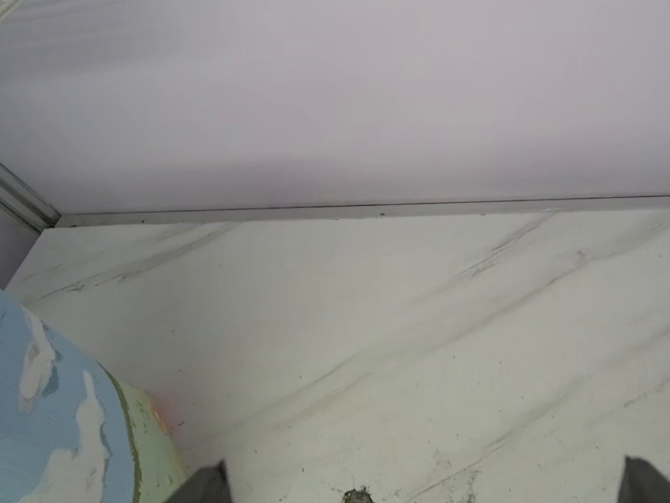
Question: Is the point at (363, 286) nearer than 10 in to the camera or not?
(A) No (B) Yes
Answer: (A)

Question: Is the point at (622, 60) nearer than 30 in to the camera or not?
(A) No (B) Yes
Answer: (B)

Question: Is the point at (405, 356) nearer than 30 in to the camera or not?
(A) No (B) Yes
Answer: (B)

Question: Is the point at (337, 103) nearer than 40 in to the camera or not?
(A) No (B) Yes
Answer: (B)

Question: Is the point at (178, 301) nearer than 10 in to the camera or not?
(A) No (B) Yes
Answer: (A)

